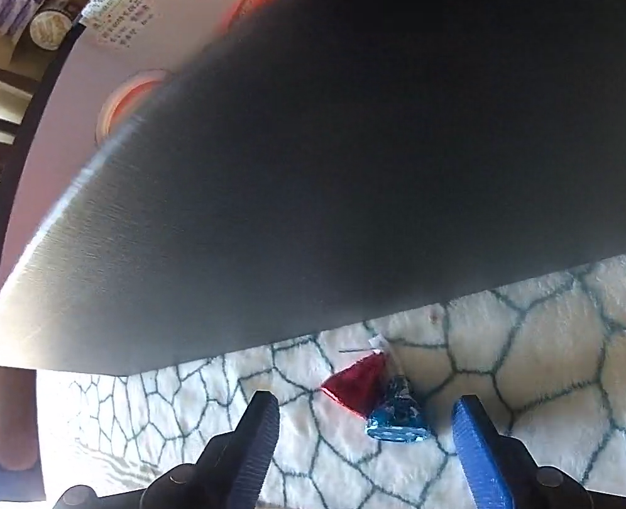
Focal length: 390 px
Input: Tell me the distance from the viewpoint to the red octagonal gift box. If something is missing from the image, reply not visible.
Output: not visible
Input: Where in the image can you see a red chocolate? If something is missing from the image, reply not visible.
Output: (359, 385)
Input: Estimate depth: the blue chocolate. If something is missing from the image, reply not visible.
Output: 11.5cm.
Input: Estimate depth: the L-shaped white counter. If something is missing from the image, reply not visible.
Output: not visible
